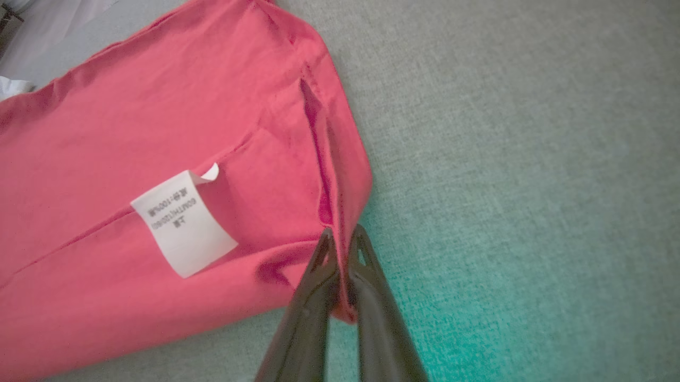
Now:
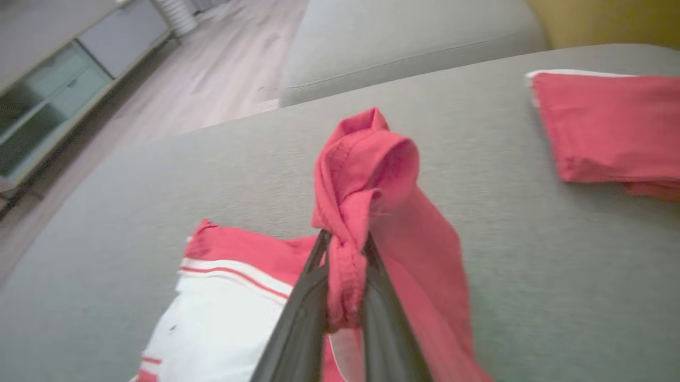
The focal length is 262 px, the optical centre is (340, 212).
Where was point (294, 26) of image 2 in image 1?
out of view
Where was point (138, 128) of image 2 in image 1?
out of view
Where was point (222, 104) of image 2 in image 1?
hidden
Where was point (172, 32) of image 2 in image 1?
[7, 7]
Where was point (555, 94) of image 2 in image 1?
out of view
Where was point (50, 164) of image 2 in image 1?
out of view
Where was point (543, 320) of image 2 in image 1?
[388, 118]
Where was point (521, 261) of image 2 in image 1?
[355, 57]
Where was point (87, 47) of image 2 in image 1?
out of view
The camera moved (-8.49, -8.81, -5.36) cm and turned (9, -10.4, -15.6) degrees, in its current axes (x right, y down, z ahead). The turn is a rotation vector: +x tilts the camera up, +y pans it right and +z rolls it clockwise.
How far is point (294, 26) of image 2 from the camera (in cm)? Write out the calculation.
Match in image 1: out of view, so can't triangulate
Depth: about 182.7 cm
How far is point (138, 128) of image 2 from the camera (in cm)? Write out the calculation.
Match in image 1: out of view, so can't triangulate
Depth: about 161.3 cm
